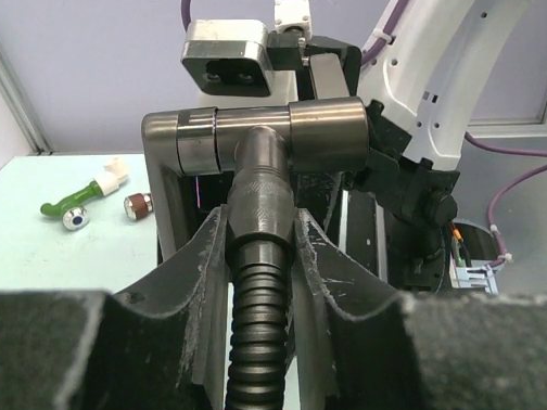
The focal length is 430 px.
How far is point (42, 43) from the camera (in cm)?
81.4
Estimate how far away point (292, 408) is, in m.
0.41
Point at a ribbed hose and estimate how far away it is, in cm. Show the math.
Position in the image: (258, 324)
Opposite edges: (232, 332), (285, 334)
Span in the image = sqrt((285 - 232)**2 + (334 - 332)**2) = 53 px
Physical span ~ 1.4 cm
Distance = focal length * physical span / span in the image = 430 * 1.4 / 53 = 11.4 cm
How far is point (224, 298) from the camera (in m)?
0.12
